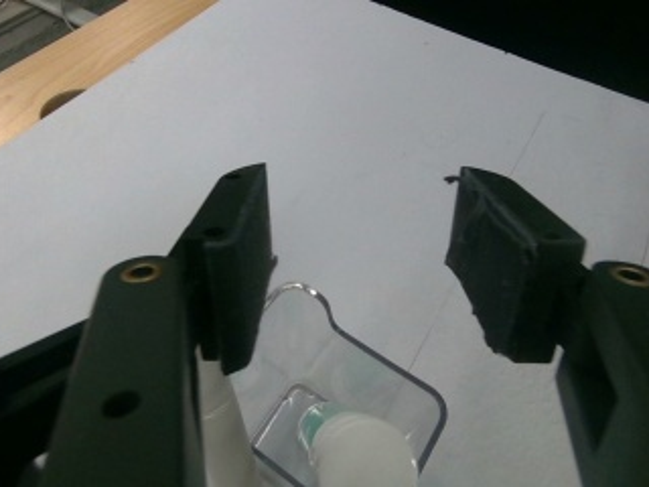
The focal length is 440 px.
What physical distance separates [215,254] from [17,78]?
15.44 inches

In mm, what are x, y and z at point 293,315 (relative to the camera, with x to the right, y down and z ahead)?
(-17, 39, 238)

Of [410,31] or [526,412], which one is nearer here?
[526,412]

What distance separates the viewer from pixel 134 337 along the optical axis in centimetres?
6.5

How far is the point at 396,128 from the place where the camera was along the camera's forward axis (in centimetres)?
32.3

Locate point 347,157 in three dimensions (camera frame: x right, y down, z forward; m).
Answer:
(0.016, -0.060, 0.306)

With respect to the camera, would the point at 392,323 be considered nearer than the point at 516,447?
No

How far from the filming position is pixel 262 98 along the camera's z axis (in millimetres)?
337

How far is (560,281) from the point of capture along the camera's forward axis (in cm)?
8.1

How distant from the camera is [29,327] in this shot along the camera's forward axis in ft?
0.752

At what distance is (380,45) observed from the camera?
0.381 m

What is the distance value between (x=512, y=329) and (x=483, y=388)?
14.9 centimetres

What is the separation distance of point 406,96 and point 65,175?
24.9cm

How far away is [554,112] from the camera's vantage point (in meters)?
0.340

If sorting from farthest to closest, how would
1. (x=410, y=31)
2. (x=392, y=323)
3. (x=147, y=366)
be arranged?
(x=410, y=31)
(x=392, y=323)
(x=147, y=366)

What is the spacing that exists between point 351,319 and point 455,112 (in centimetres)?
19.2

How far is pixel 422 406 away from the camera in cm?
21.3
